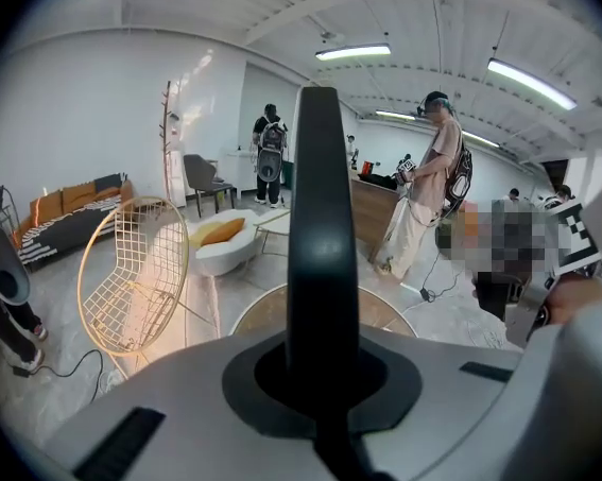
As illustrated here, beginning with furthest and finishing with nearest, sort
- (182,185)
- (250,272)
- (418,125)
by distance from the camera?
(418,125), (182,185), (250,272)

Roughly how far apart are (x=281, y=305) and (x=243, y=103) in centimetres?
358.2

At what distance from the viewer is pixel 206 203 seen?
8.465 ft

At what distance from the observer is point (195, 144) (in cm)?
222.7

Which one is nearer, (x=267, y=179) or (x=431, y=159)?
(x=431, y=159)

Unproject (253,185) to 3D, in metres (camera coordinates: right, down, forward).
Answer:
(-0.911, -1.038, 2.927)

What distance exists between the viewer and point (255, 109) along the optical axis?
2.709 meters

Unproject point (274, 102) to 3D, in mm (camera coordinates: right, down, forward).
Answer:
(-641, -3026, 2906)

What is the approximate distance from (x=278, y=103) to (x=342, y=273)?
4.286m

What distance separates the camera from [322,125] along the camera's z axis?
79 millimetres

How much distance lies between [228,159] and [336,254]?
10.423 feet

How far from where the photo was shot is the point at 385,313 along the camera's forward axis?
561 mm

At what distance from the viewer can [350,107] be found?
4.366 meters

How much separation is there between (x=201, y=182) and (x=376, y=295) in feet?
6.729

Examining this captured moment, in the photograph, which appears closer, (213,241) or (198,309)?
(198,309)

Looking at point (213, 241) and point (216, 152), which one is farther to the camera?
point (216, 152)

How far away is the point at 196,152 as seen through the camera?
7.526 ft

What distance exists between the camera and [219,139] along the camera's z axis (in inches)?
97.09

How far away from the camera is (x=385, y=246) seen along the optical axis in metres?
1.925

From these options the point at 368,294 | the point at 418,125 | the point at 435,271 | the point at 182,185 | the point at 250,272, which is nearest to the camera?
the point at 368,294

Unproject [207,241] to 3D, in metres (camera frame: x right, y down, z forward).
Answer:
(-0.675, 0.008, 1.094)

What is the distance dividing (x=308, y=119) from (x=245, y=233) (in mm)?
1221

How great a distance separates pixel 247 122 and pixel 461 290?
4341 mm
